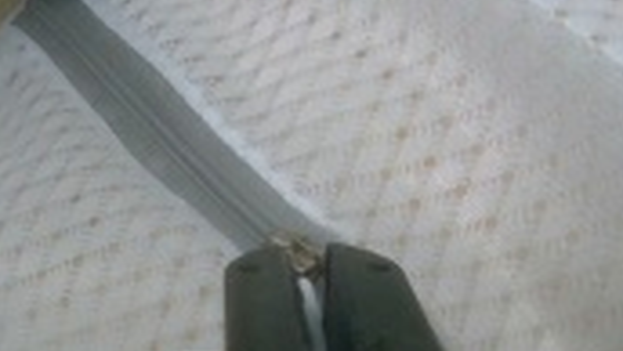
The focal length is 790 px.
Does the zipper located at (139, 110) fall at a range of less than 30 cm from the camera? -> yes
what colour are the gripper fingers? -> The gripper fingers are dark grey.
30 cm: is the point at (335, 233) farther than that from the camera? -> no
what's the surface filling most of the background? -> It's a white textured fabric with a pattern of small holes.
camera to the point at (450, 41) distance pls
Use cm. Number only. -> 15.4
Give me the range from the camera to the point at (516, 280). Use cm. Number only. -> 13.7
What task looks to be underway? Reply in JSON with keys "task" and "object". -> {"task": "opening or closing a zipper", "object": "zipper"}
